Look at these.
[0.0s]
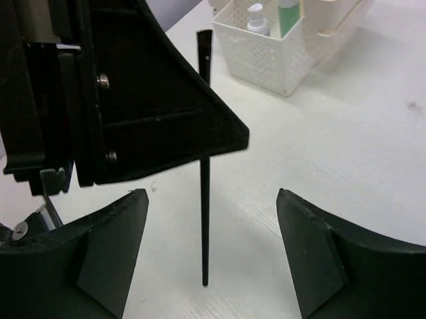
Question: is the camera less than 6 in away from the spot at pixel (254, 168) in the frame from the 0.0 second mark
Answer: No.

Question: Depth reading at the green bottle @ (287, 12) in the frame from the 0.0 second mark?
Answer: About 14.7 in.

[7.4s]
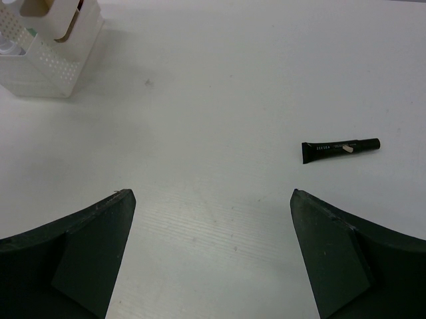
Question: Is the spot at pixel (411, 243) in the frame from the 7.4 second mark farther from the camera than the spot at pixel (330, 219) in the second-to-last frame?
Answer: No.

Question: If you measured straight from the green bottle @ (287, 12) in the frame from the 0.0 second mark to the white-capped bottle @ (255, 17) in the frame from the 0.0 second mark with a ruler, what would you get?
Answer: About 2.7 in.

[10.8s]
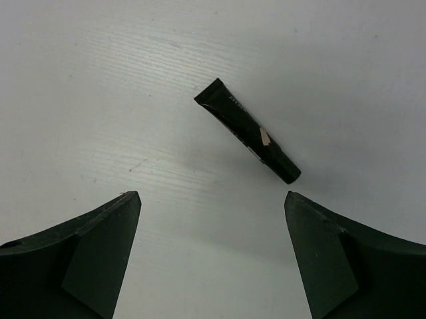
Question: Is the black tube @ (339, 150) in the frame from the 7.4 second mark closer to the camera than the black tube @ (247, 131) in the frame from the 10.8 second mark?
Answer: No.

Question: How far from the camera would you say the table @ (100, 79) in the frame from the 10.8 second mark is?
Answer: About 8.4 in.

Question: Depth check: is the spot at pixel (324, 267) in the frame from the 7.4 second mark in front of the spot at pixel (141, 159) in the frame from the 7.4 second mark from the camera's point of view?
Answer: Yes.

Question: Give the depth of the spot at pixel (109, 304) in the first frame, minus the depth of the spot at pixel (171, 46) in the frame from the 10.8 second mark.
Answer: -4.1 in.

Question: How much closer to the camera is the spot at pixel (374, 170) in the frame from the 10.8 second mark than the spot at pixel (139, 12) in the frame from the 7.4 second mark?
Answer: 12.7 in.

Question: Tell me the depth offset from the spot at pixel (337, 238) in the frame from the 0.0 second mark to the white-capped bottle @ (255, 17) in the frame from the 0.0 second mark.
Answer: About 10.2 in.

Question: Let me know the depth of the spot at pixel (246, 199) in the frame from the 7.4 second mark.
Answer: About 13.4 in.

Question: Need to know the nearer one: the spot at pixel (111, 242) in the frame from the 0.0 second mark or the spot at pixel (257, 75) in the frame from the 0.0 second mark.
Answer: The spot at pixel (111, 242) in the frame from the 0.0 second mark.

